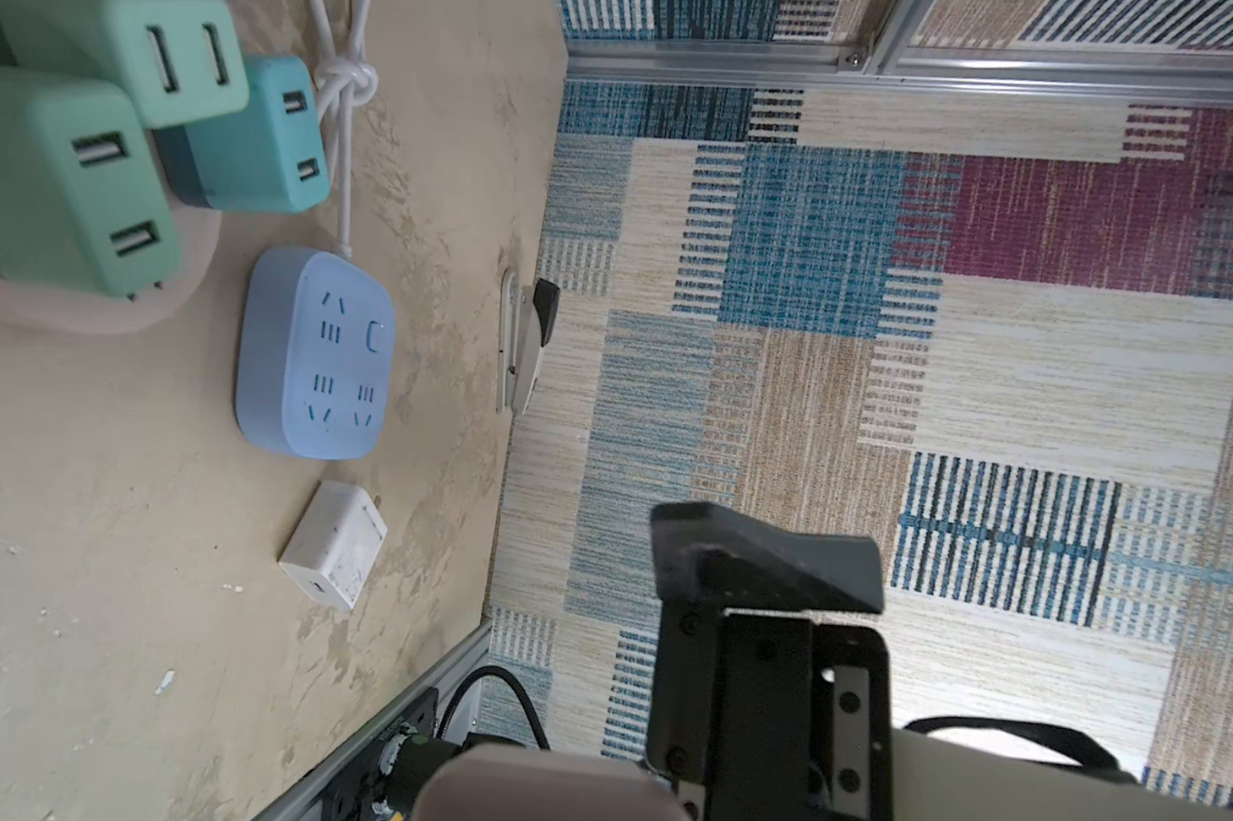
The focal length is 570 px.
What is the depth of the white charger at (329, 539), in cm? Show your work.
True size ≈ 5.1 cm
Edge pixels: (299, 524), (373, 563)
Apparent size = √((373 - 299)² + (563 - 524)²) = 84 px
Depth = focal length · true size / apparent size = 570 · 5.1 / 84 = 34.6 cm
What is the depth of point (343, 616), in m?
0.409
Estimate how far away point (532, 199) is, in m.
0.686
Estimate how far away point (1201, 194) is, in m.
0.629
